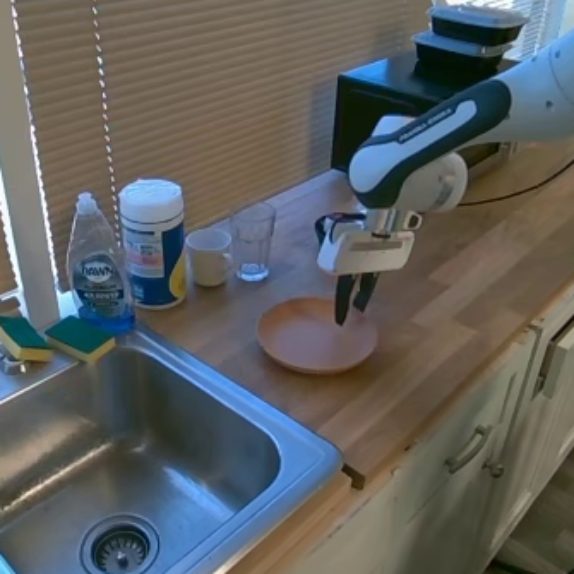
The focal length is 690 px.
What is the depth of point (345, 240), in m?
1.045
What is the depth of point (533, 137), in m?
0.815
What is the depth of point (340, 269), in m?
1.064
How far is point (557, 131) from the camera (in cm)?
79.5
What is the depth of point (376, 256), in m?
1.111
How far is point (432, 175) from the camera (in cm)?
94.3
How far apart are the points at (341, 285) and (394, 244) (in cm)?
11.7
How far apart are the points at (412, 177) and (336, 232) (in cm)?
16.9
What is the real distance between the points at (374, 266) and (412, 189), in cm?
21.3
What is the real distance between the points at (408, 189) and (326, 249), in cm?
17.4
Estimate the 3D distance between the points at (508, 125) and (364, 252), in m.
0.336
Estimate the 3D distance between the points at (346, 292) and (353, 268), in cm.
4.7
